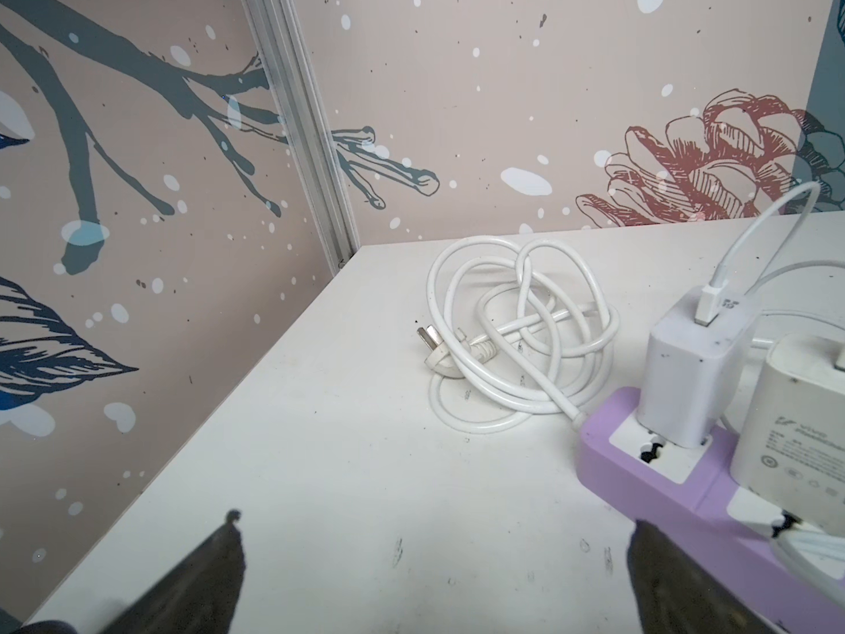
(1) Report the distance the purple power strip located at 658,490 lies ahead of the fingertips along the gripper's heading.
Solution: About 5.4 centimeters, forward only.
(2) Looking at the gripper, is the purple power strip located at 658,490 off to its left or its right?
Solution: I'm going with right.
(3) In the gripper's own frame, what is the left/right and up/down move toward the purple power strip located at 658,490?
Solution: It's 9.7 centimeters right and 4.8 centimeters down.
